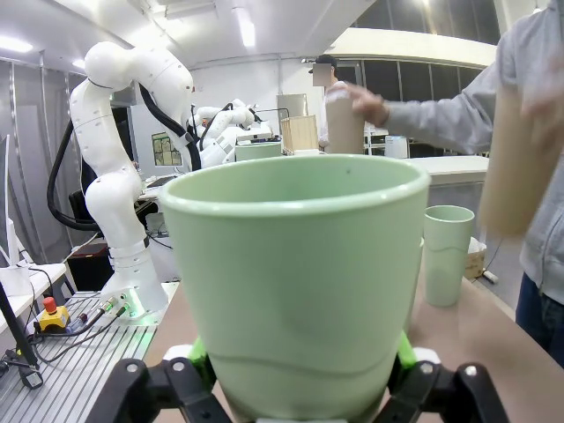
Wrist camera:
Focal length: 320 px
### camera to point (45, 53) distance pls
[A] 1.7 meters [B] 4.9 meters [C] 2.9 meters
C

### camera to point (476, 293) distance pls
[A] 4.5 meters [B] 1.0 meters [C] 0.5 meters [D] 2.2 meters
C

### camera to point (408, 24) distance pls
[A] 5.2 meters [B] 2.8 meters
A

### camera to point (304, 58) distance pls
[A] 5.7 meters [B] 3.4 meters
A

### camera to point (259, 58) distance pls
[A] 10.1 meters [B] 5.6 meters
B

